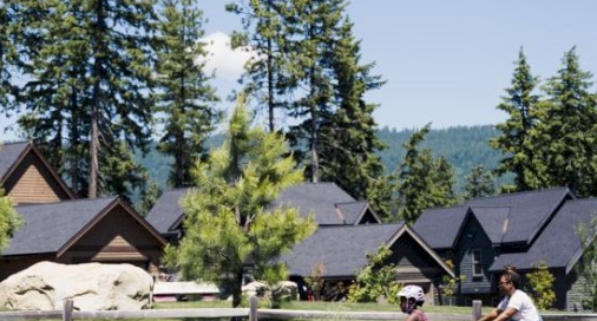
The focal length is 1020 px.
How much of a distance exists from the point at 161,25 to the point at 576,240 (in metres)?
27.7

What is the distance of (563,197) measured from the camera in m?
58.0

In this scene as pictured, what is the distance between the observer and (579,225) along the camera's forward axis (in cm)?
4357

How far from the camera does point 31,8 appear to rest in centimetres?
6364

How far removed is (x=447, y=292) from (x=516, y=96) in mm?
27214

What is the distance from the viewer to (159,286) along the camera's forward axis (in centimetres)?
4540

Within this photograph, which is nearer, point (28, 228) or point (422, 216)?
point (28, 228)

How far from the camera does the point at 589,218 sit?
53.8 metres

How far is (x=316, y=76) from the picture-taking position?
230 feet

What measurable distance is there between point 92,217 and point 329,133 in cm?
3566

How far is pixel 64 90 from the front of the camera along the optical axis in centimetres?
5739

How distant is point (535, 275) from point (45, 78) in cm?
3106

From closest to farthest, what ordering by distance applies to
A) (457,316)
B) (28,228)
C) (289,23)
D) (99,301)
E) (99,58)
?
(457,316) < (99,301) < (28,228) < (99,58) < (289,23)

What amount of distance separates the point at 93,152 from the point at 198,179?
72.2ft

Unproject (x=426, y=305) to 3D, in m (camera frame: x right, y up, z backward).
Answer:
(6.09, -6.87, -48.98)

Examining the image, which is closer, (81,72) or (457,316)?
(457,316)

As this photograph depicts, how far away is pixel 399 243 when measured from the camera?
50.9 m

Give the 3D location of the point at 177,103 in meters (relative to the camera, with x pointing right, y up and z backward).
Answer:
(-8.49, 4.02, -71.42)

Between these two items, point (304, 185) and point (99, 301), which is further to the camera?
point (304, 185)

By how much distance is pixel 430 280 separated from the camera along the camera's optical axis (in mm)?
52036

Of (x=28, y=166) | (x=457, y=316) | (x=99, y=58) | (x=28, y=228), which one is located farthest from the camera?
(x=99, y=58)

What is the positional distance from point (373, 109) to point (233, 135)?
42313 mm

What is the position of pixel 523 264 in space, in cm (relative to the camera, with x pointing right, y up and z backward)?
(1206, -560, -5531)
